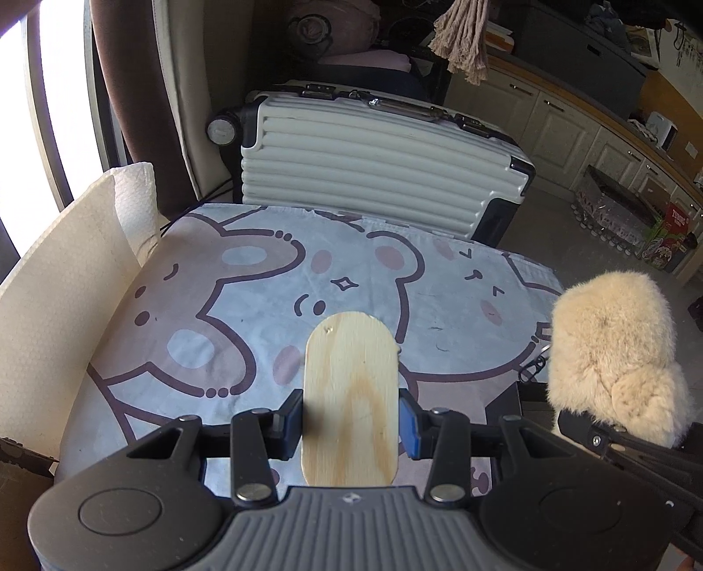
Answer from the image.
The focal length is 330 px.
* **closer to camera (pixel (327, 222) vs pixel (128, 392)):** pixel (128, 392)
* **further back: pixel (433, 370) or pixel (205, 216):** pixel (205, 216)
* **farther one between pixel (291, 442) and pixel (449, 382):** pixel (449, 382)
